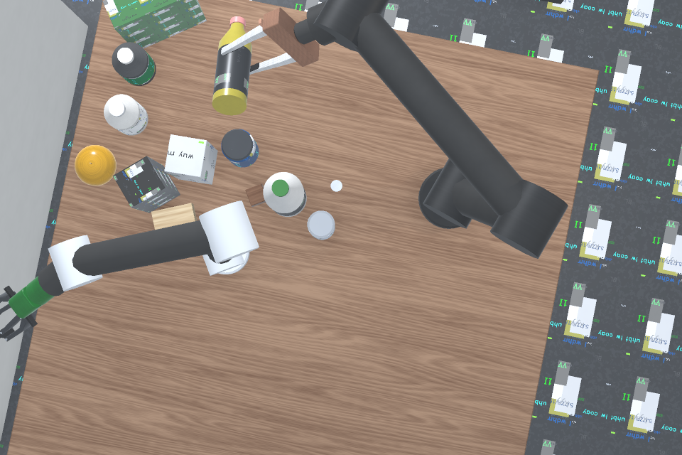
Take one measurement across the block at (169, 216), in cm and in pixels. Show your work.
Real size ≈ 8.6 cm
Endpoints: (153, 220), (194, 211)
Size in the image = √((194 − 153)² + (220 − 211)²) = 42 px
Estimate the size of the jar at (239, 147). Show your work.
Real size ≈ 6.3 cm
Endpoints: (228, 159), (251, 136)
Size in the image = √((251 − 228)² + (159 − 136)²) = 33 px
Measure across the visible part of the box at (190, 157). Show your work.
Real size ≈ 8.0 cm
Endpoints: (187, 180), (194, 138)
Size in the image = √((194 − 187)² + (180 − 138)²) = 43 px
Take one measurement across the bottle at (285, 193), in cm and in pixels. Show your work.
Real size ≈ 7.4 cm
Endpoints: (271, 208), (299, 180)
Size in the image = √((299 − 271)² + (208 − 180)²) = 40 px
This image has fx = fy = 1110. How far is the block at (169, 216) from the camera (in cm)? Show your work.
Distance = focal length × real size / size in the image = 1110 × 8.6 / 42 = 227.3 cm
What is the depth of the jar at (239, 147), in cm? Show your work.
Distance = focal length × real size / size in the image = 1110 × 6.3 / 33 = 211.9 cm
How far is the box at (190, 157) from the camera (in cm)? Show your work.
Distance = focal length × real size / size in the image = 1110 × 8.0 / 43 = 206.5 cm
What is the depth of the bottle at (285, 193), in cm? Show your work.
Distance = focal length × real size / size in the image = 1110 × 7.4 / 40 = 205.3 cm
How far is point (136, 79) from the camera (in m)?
2.196
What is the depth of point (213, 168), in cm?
224.6
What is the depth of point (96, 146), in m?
2.213
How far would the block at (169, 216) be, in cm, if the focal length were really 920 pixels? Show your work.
Distance = focal length × real size / size in the image = 920 × 8.6 / 42 = 188.4 cm
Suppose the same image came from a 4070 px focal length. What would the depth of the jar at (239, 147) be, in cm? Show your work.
Distance = focal length × real size / size in the image = 4070 × 6.3 / 33 = 777.0 cm
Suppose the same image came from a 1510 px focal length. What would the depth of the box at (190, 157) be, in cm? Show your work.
Distance = focal length × real size / size in the image = 1510 × 8.0 / 43 = 280.9 cm
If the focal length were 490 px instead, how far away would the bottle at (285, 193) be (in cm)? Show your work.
Distance = focal length × real size / size in the image = 490 × 7.4 / 40 = 90.7 cm
